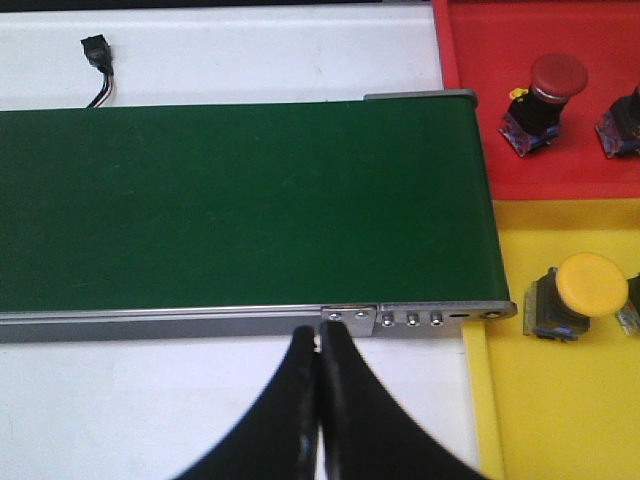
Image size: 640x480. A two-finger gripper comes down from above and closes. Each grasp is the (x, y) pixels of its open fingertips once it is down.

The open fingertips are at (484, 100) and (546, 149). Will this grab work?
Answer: No

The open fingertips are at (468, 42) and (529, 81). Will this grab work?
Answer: No

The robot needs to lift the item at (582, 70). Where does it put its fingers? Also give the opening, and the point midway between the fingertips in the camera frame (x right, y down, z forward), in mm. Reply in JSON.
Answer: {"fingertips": [[506, 83], [585, 115]], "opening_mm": 60, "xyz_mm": [170, -96, 369]}

